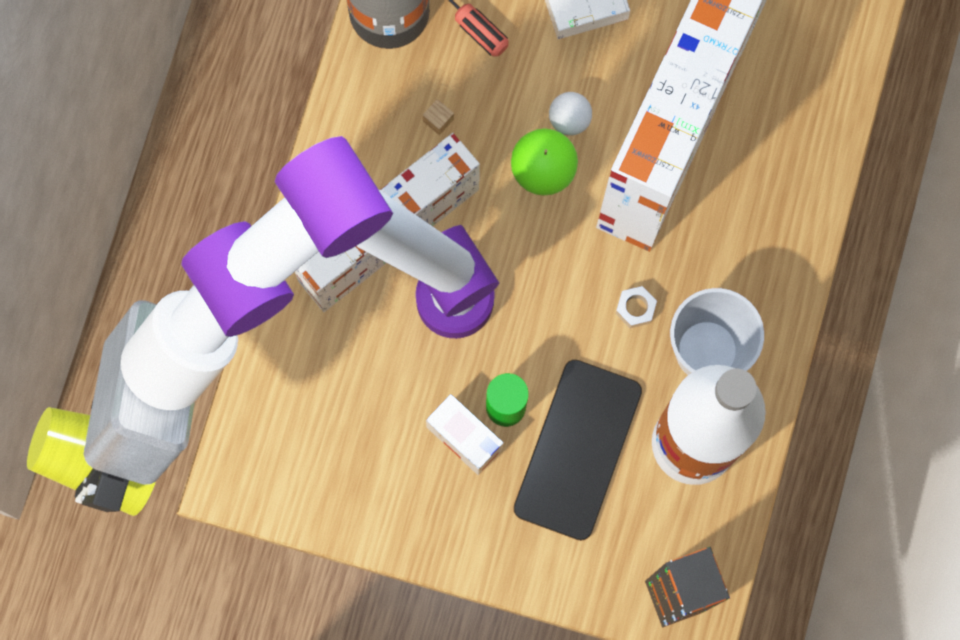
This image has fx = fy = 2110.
Q1. distance camera the surface at (x=566, y=141)
Roughly is fine.
A1. 190 cm.

Q2. is the surface at (x=333, y=588) behind the box located at (x=464, y=434) depth-wise
Return a boolean.
A2. True

Q3. Please tell me whether the cube located at (x=438, y=117) or the bottle located at (x=708, y=424) is farther from the camera.
A3. The cube.

